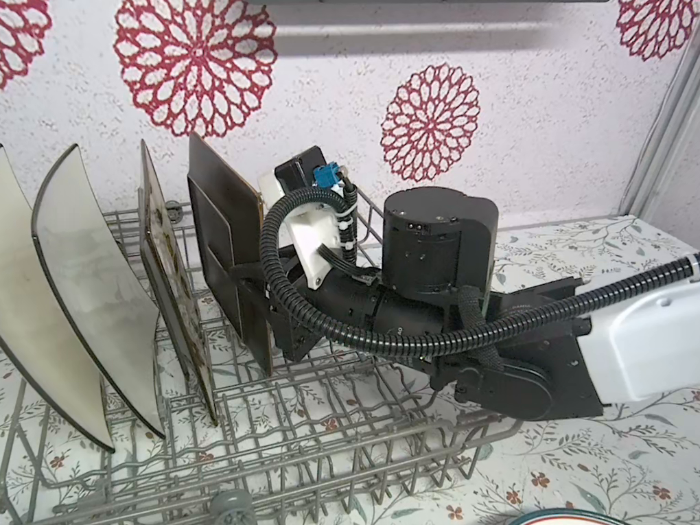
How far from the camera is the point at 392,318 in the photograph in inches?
13.16

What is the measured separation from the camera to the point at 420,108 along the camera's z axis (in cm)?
76.6

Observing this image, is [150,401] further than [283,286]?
Yes

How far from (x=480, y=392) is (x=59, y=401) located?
0.32m

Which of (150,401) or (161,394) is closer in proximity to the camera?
(150,401)

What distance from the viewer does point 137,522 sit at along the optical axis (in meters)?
0.35

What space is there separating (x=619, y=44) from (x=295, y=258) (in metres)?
0.74

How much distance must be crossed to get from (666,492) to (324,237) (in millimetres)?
385

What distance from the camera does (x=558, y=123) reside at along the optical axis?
0.88 m

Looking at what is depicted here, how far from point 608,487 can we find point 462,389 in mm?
233

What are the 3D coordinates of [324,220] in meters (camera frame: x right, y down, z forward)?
(-0.023, -0.029, 0.353)

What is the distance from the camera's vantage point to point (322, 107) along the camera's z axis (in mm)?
704

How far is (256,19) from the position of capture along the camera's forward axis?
61.6 cm

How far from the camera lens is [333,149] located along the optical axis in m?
0.74

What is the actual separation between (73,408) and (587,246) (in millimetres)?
811

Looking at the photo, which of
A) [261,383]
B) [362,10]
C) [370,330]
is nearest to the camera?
[370,330]

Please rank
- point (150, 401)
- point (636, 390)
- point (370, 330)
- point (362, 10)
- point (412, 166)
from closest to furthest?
point (636, 390)
point (370, 330)
point (150, 401)
point (362, 10)
point (412, 166)

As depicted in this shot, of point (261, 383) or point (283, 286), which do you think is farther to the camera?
point (261, 383)

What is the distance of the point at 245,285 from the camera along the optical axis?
1.350 feet

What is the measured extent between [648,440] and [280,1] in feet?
1.90

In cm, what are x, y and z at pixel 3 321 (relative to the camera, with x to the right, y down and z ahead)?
(-24.9, 3.9, 29.4)

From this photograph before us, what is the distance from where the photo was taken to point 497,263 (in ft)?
2.52

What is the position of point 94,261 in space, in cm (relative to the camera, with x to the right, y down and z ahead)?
(-24.4, -0.1, 40.8)
